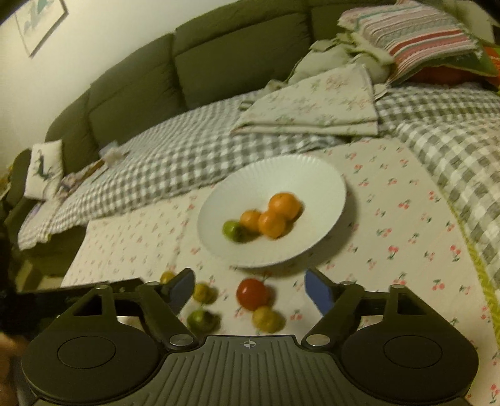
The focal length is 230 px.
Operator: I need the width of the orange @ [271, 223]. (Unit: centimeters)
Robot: 3.6 centimeters.
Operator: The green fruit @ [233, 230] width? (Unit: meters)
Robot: 0.029 meters.
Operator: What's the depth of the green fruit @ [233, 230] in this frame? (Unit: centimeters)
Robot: 29.9 centimeters.
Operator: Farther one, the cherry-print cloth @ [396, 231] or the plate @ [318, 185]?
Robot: The plate.
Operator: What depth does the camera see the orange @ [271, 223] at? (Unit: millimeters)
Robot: 288 millimeters.
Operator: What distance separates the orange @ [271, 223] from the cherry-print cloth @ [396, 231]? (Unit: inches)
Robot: 6.1 inches.
